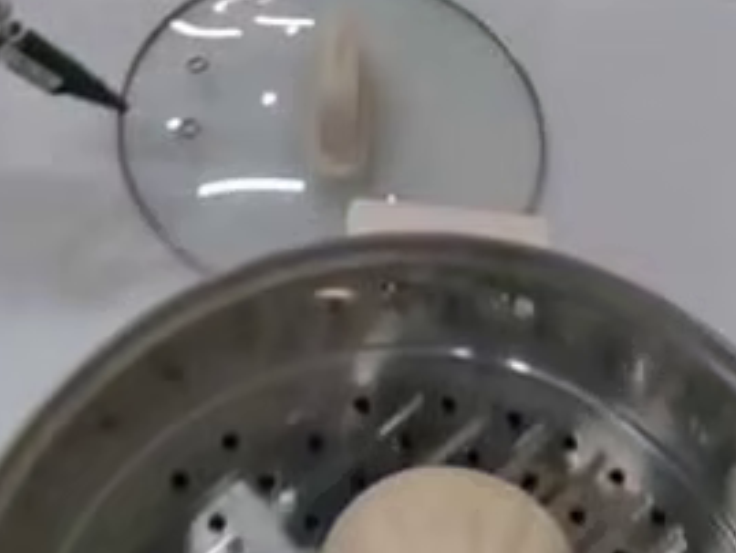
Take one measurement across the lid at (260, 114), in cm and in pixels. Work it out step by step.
Real span ≈ 26.2 cm
Opposite edges: (122, 141), (517, 66)
Span in pixels = √((517 − 122)² + (141 − 66)²) = 402 px
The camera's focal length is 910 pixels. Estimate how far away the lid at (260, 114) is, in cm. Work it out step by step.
Distance = focal length × real span ÷ span in pixels = 910 × 26.2 ÷ 402 = 59.3 cm
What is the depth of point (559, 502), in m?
0.35
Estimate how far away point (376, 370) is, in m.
0.36
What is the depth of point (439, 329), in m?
0.35
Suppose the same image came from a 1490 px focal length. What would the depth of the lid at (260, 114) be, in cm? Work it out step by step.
Distance = focal length × real span ÷ span in pixels = 1490 × 26.2 ÷ 402 = 97.1 cm
